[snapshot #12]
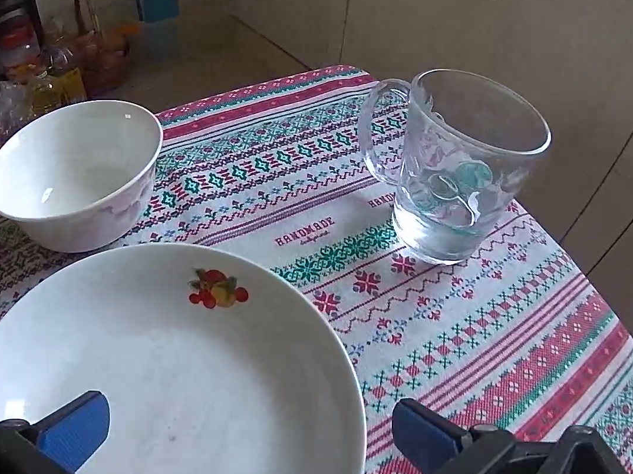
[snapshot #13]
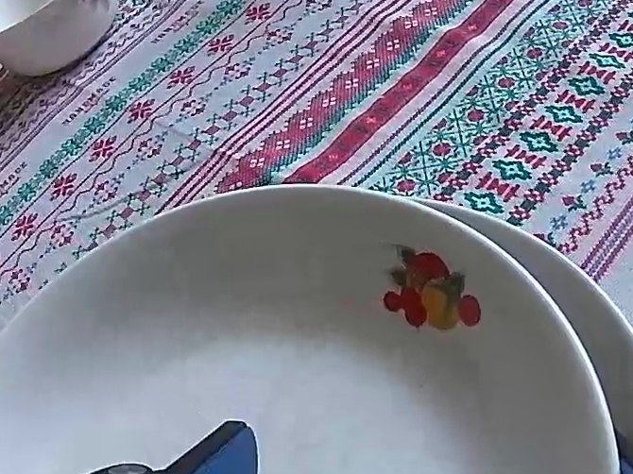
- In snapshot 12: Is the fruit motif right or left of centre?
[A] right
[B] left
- B
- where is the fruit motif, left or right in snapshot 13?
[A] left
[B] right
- B
